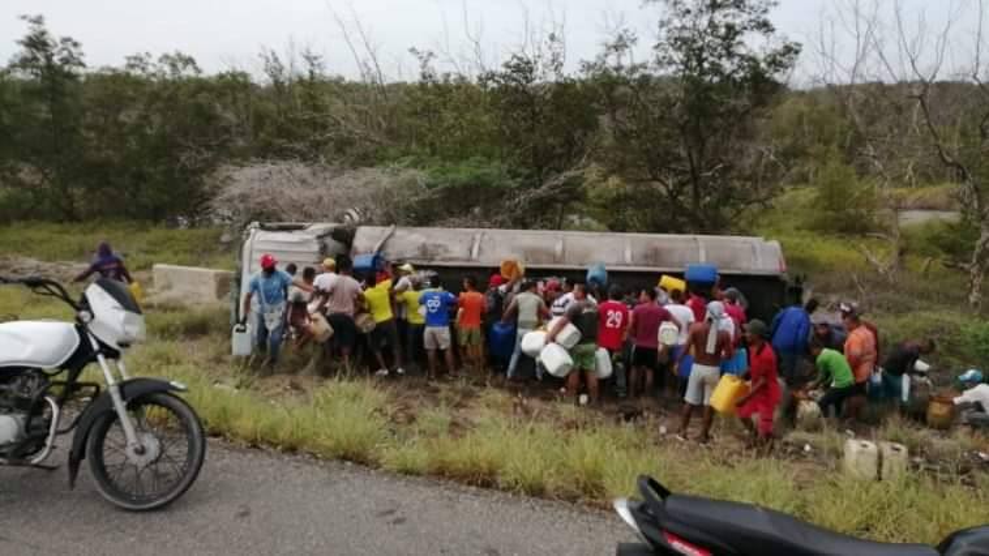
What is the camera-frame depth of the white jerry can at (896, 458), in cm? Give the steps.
Edges: (894, 442), (894, 479)
True size parallel to the image plane: about 26.5 cm
Size in pixels = 479 - 442 = 37 px
Focal length: about 760 px
Depth = focal length * true size / size in pixels = 760 * 26.5 / 37 = 544.3 cm
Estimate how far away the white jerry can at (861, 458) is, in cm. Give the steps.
Edges: (861, 438), (861, 478)
True size parallel to the image plane: about 29.5 cm
Size in pixels = 478 - 438 = 40 px
Depth = focal length * true size / size in pixels = 760 * 29.5 / 40 = 560.5 cm
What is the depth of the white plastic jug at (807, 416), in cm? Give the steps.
Edges: (808, 399), (808, 430)
True size parallel to the image plane: about 33.7 cm
Size in pixels = 430 - 399 = 31 px
Depth = focal length * true size / size in pixels = 760 * 33.7 / 31 = 826.2 cm
